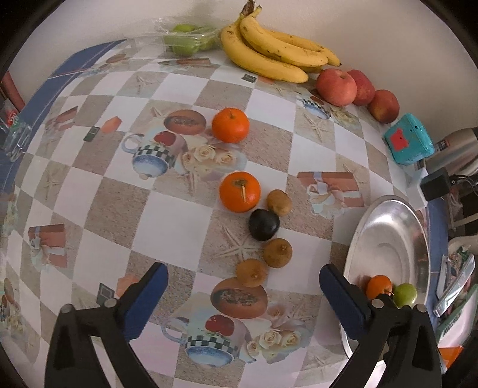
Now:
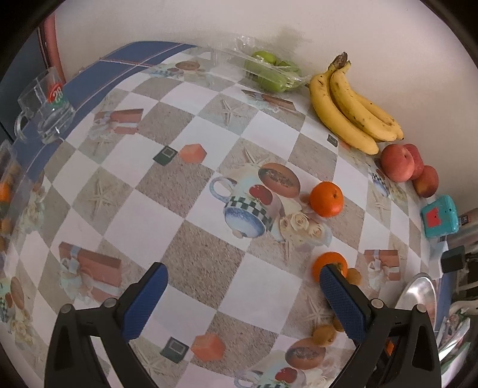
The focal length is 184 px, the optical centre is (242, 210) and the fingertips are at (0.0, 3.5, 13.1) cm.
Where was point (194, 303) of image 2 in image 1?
[113, 246]
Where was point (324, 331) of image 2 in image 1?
[243, 265]
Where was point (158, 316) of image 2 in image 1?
[85, 264]
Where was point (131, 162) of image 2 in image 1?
[69, 148]
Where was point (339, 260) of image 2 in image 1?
[242, 177]
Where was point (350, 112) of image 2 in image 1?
[262, 47]
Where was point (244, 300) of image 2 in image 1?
[154, 237]
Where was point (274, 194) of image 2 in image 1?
[178, 135]
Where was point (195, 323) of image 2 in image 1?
[116, 265]
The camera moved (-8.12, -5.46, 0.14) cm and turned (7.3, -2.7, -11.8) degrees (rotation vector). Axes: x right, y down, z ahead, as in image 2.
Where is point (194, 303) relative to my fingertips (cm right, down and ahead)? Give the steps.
Same point in image 1: (113, 246)
Lens distortion: too large to triangulate
Depth ≈ 14.2 cm
Right of the camera ≈ -4.1 cm
Down from the camera ≈ 8.2 cm
Offset = (right, down, depth) - fingertips = (-4.1, 8.2, 14.2) - (0.0, 3.5, 13.1) = (-4.1, 4.7, 1.1) cm
If I closed now, would that point be between the fingertips? no
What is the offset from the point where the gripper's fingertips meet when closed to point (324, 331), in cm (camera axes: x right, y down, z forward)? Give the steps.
Same point in image 1: (243, 265)
Lens distortion: too large to triangulate
Depth ≈ 13.5 cm
Right of the camera ≈ 7.9 cm
Down from the camera ≈ 11.6 cm
Offset = (right, down, depth) - fingertips = (7.9, 11.6, 13.5) - (0.0, 3.5, 13.1) = (7.9, 8.1, 0.4) cm
If I closed now, would that point be between the fingertips? no
